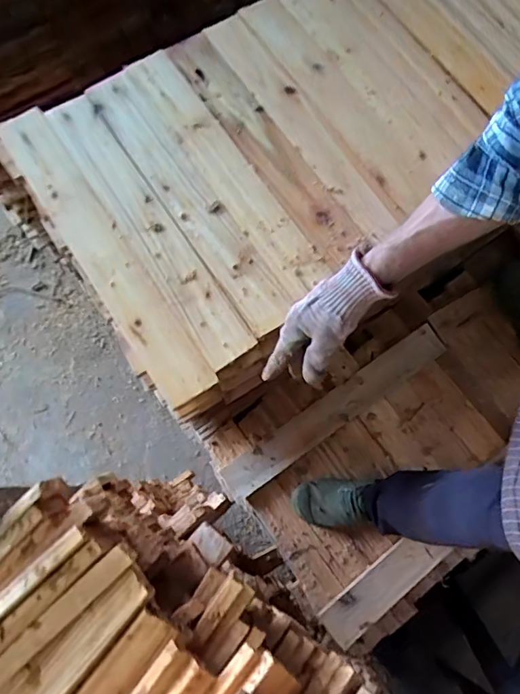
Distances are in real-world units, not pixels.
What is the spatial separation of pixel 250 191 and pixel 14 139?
1.254 feet

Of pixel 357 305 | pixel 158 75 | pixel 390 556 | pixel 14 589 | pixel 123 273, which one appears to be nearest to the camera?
pixel 357 305

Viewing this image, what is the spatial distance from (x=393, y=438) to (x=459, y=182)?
0.718 metres

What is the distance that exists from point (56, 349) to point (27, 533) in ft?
6.312

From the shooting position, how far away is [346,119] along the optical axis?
78.6 centimetres

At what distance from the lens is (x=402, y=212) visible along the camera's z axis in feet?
2.453

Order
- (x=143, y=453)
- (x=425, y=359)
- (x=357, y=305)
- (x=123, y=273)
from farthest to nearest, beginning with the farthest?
(x=143, y=453) > (x=425, y=359) > (x=123, y=273) > (x=357, y=305)

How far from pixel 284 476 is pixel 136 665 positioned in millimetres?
476

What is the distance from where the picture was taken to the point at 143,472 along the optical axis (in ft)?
7.111

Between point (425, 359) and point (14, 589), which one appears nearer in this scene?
point (14, 589)

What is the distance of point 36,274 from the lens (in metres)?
2.533

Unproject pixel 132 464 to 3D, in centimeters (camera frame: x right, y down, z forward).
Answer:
(-54.9, 50.8, 215.7)

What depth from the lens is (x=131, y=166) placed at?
758 millimetres

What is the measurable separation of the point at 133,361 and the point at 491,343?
83.1cm

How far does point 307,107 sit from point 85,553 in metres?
0.723

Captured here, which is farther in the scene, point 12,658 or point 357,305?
point 12,658

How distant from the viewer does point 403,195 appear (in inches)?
29.66

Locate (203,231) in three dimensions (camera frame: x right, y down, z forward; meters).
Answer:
(-0.081, -0.167, 0.719)

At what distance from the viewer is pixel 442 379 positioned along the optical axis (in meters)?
1.095

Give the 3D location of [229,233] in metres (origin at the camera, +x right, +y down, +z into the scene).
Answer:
(-0.043, -0.163, 0.717)

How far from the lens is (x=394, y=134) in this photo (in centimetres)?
78.1

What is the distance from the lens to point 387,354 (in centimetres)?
109.6

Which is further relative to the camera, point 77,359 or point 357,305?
point 77,359
